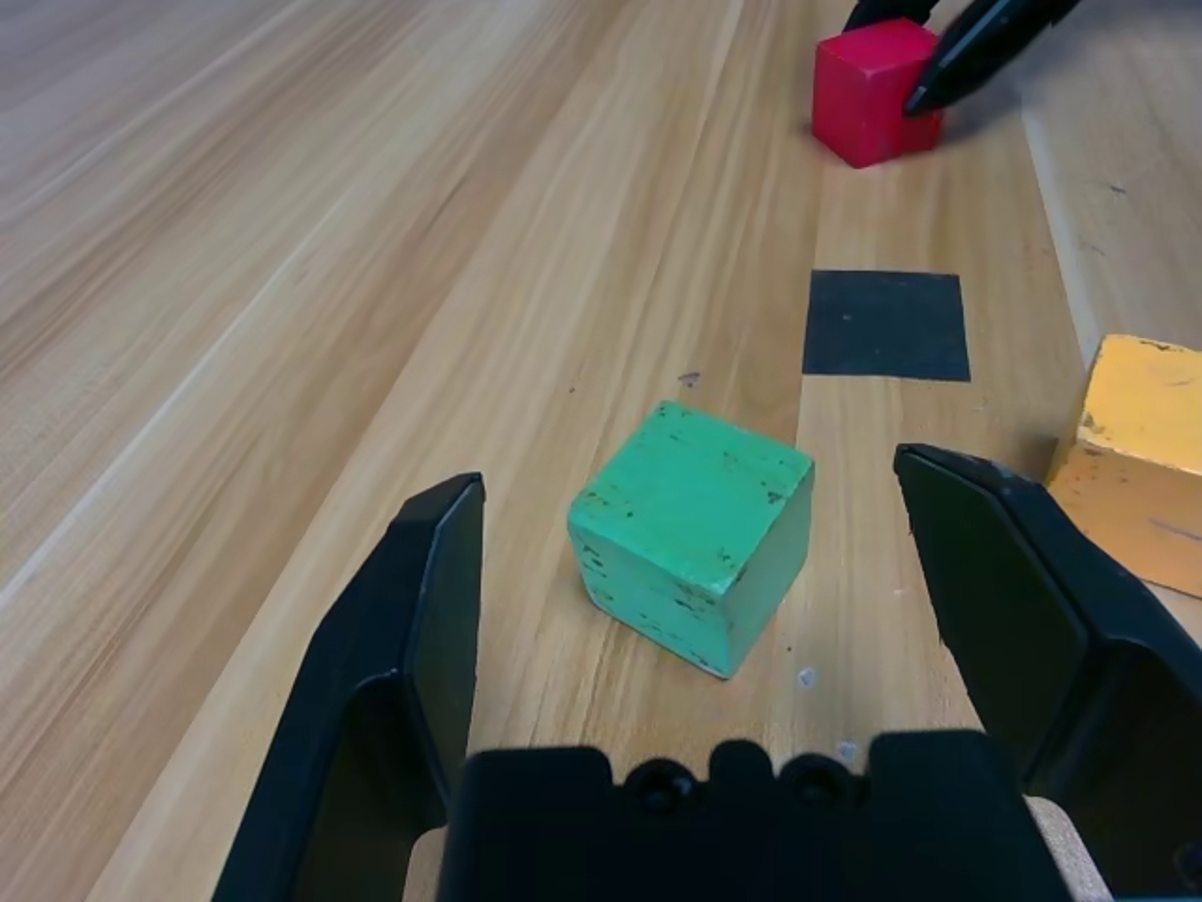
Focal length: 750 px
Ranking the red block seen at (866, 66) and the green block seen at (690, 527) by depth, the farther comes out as the red block.
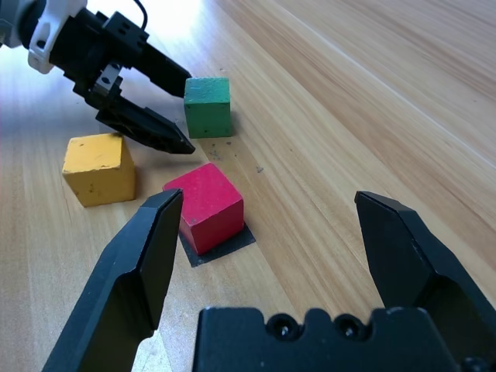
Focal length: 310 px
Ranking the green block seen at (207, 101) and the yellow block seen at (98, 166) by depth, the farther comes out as the green block.
